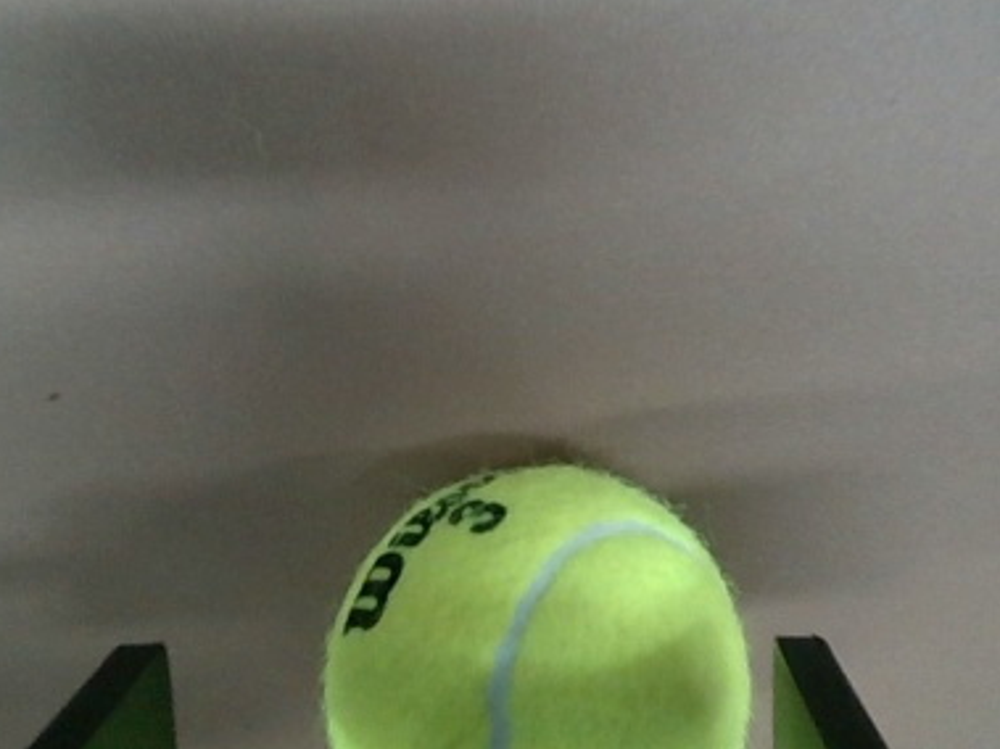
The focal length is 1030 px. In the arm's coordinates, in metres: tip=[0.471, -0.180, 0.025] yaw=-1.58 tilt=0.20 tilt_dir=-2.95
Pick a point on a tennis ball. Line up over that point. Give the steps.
Tennis ball: at (539, 681)
Going straight down, the gripper lands at: (474, 663)
Error right in the picture ≈ 0.010 m
Error up in the picture ≈ 0.010 m
Picture right, in the arm's axes = (cos(yaw), sin(yaw)) = (cos(-1.58), sin(-1.58)) = (-0.009, -1.000)
Picture up, in the arm's axes = (-sin(yaw), cos(yaw)) = (1.000, -0.009)
Move = error right × picture right + error up × picture up = 0.010 × (-0.009, -1.000) + 0.010 × (1.000, -0.009) = (0.010, -0.010) m
Target = tip + move = (0.471, -0.180) + (0.010, -0.010) = (0.481, -0.190) m
Distance to move = √(0.010² + (-0.010)²) = 0.014 m
Already lined up (within 0.02 m)? 0.014 < 0.02, so yes
